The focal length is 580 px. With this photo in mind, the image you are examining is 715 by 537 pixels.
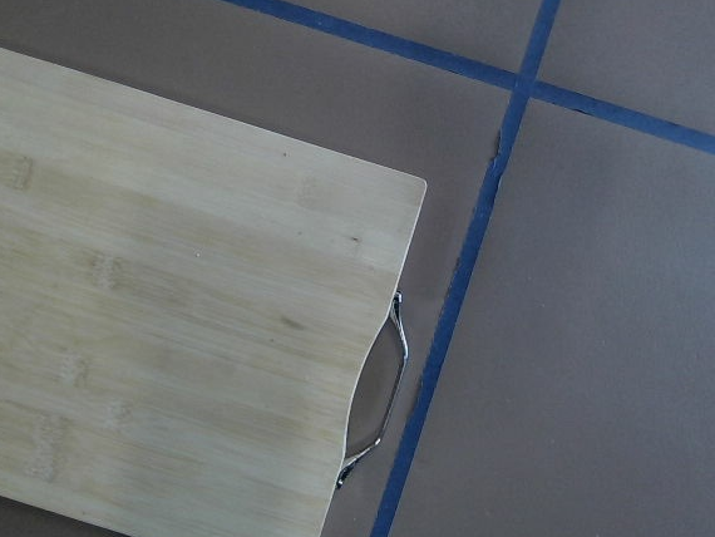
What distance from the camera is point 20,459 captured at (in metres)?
0.331

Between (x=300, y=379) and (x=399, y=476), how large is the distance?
0.083 metres

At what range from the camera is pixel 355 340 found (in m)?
0.328

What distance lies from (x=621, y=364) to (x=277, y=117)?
24.8 cm

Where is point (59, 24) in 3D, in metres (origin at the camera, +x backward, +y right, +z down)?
(-0.342, -0.174, -0.142)

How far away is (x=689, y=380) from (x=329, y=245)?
0.226 m

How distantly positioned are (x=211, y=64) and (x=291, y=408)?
0.668ft

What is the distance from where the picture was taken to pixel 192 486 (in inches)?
12.96

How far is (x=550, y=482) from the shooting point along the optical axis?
339 millimetres

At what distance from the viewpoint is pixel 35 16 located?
0.342m

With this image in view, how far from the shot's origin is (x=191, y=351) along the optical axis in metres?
0.329

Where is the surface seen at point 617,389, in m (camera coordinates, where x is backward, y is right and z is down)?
(-0.337, 0.153, 0.071)

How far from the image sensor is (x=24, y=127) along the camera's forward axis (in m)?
0.332

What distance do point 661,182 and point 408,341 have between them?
0.175 m

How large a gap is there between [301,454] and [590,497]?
0.563ft

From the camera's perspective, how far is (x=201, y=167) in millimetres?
330

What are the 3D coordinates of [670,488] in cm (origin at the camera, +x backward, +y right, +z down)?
(-33.7, 18.5, 13.0)

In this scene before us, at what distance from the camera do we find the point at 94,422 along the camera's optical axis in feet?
1.081
